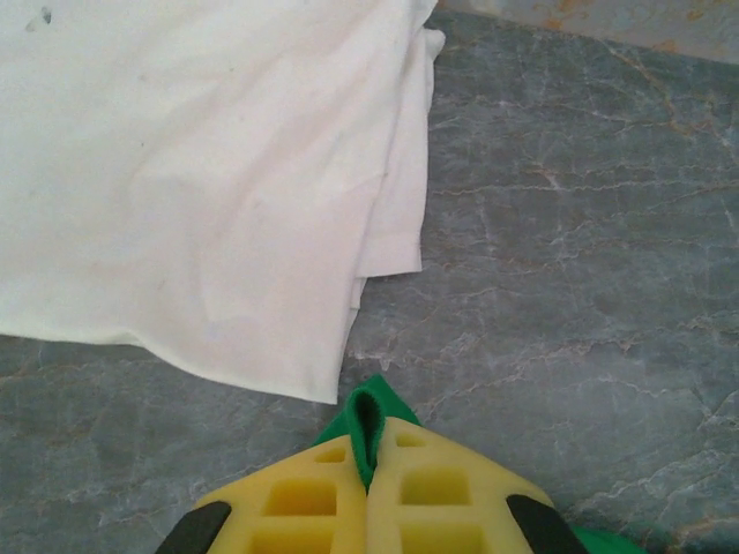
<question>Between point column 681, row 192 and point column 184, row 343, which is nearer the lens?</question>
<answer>point column 184, row 343</answer>
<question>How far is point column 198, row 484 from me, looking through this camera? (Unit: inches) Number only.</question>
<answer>8.4</answer>
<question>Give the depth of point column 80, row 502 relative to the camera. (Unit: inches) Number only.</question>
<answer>8.2</answer>
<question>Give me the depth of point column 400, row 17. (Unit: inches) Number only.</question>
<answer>8.9</answer>
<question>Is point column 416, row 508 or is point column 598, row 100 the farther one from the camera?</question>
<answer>point column 598, row 100</answer>
